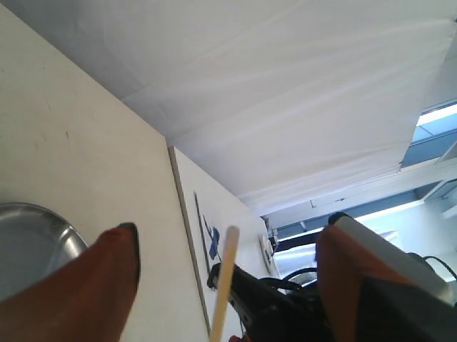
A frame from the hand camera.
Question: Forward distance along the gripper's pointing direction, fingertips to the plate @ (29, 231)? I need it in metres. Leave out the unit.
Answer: 0.260

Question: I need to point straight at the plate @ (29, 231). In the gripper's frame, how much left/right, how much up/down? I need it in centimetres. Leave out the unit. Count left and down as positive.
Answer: (23.6, 15.9)

